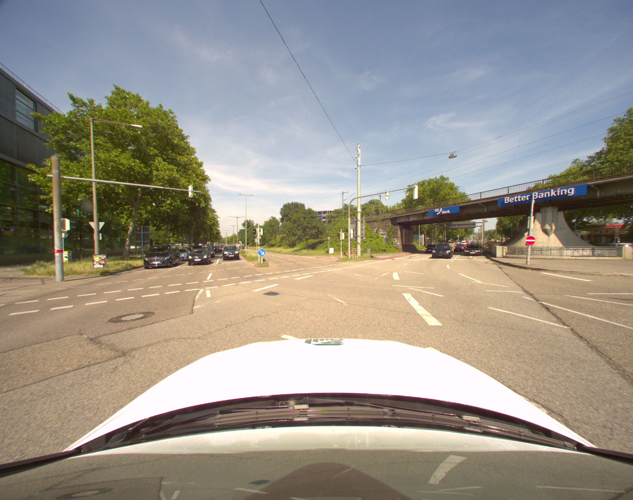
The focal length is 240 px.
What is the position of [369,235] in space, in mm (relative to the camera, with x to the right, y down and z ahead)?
(9001, -2324, 44213)

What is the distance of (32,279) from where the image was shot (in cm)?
1266

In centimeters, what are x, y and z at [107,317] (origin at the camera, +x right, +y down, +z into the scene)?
(-518, 164, 574)

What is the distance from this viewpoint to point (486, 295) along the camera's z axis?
7000mm

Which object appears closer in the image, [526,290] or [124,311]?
[124,311]

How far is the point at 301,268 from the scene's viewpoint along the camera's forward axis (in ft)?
52.5

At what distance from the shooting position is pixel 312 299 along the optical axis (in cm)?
684

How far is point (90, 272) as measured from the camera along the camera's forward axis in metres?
14.6

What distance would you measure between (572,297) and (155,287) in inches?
564

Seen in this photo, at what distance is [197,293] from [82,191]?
699 inches

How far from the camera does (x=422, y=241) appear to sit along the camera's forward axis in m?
59.6

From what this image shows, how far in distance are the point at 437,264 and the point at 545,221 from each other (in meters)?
13.5

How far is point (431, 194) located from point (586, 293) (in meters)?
62.0

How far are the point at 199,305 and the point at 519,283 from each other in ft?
37.6

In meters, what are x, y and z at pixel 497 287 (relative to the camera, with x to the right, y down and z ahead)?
(6.21, 1.35, 8.33)

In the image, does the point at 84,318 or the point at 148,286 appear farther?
the point at 148,286

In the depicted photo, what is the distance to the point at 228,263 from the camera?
21.8 meters

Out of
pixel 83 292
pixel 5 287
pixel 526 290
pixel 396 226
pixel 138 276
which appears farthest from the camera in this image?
pixel 396 226

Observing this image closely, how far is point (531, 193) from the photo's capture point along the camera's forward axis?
22698mm

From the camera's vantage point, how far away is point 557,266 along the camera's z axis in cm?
1332

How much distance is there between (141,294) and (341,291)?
7139 millimetres

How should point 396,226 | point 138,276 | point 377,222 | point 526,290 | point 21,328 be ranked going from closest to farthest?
point 21,328
point 526,290
point 138,276
point 396,226
point 377,222

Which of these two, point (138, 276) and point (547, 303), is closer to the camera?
point (547, 303)
